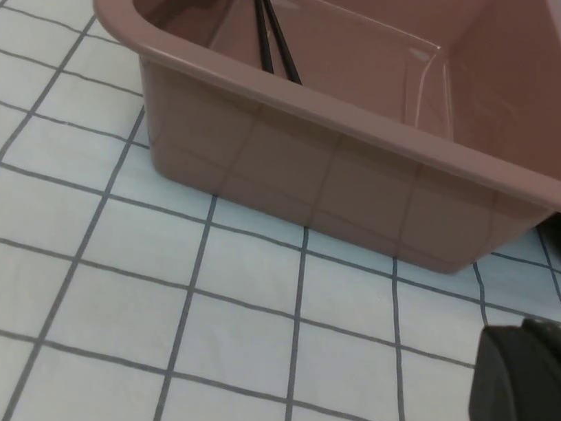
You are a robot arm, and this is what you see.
Depth-wise, the point at (x=133, y=351) or the point at (x=396, y=49): which comes first?
Answer: point at (x=133, y=351)
Find the depth of the box near (x=359, y=167). Answer in mm. Number only. If it isn't there, say absent.
Answer: 250
distance from camera to the point at (x=372, y=408), in mm? Number only.
Answer: 247
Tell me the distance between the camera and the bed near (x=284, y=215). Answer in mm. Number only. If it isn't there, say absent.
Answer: absent
